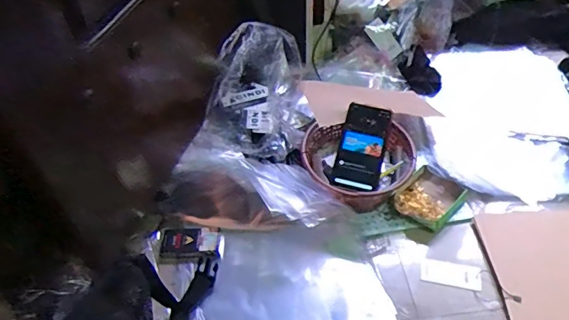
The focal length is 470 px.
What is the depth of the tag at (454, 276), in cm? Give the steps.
Opposite edges: (420, 268), (481, 280)
Physical size ≈ 9.6 cm
Size in the image = √((481 − 420)² + (280 − 268)²) = 62 px
Depth = focal length × physical size / size in the image = 470 × 9.6 / 62 = 72.8 cm
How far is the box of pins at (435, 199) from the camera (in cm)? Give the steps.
Opposite edges: (403, 185), (454, 214)
Physical size ≈ 10.1 cm
Size in the image = √((454 − 403)² + (214 − 185)²) = 59 px
Depth = focal length × physical size / size in the image = 470 × 10.1 / 59 = 80.5 cm
